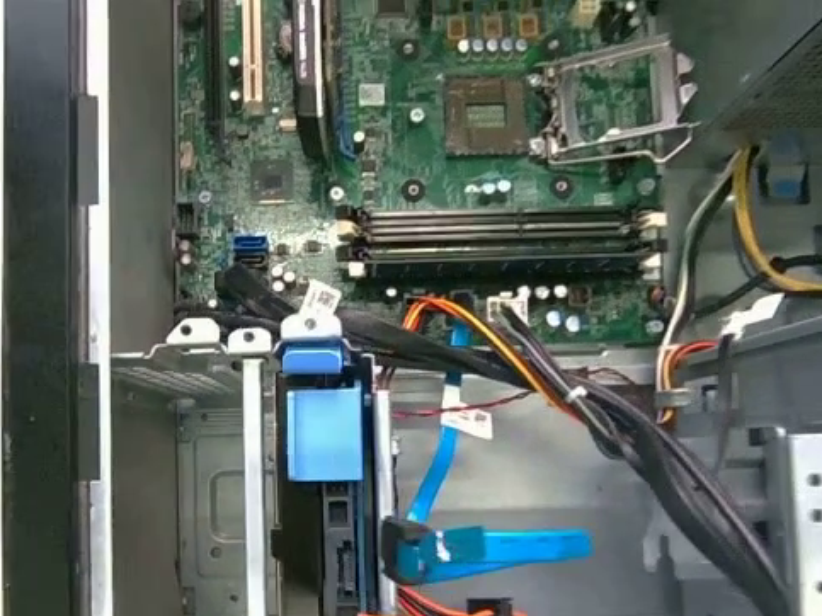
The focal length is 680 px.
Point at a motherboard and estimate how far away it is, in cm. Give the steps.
Position in the image: (501, 92)
Edges: (177, 168), (656, 168)
Span in pixels = 656 - 177 = 479 px
True span: about 24.7 cm
Depth = focal length * true span / span in pixels = 680 * 24.7 / 479 = 35.1 cm
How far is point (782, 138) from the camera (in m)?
0.33
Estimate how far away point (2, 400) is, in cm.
18.4
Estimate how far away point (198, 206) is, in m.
0.34
